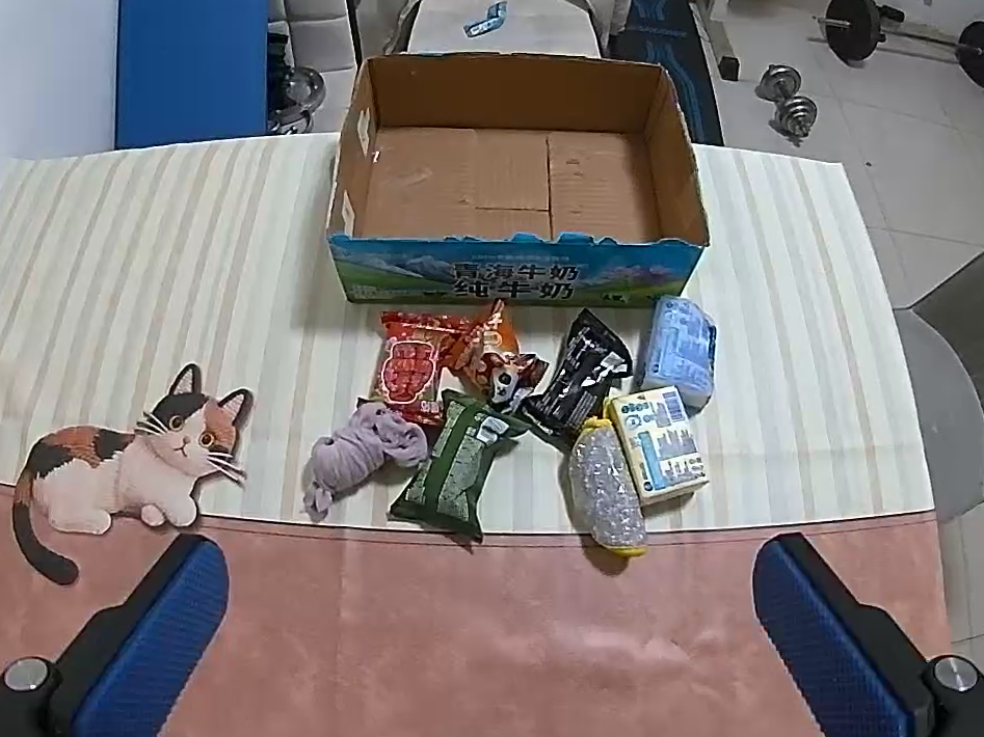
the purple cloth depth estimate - 489 millimeters
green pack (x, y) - <460, 467>
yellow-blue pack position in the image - <658, 446>
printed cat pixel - <123, 462>
